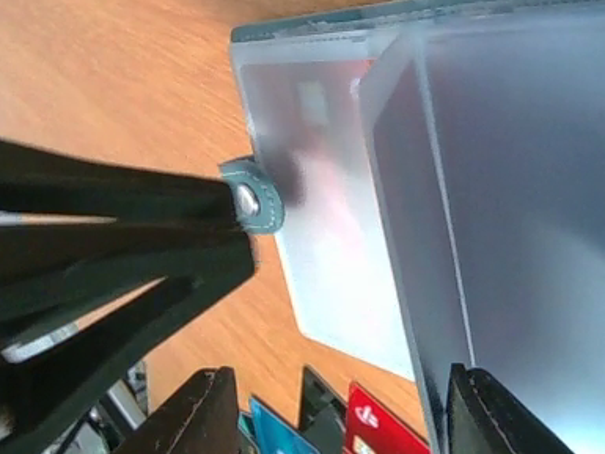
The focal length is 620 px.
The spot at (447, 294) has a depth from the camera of 130 millimeters.
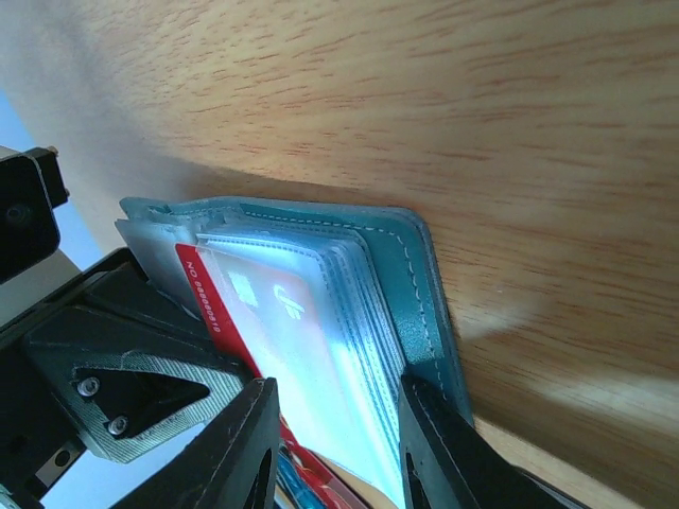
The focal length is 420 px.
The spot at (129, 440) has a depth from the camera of 160 millimeters.
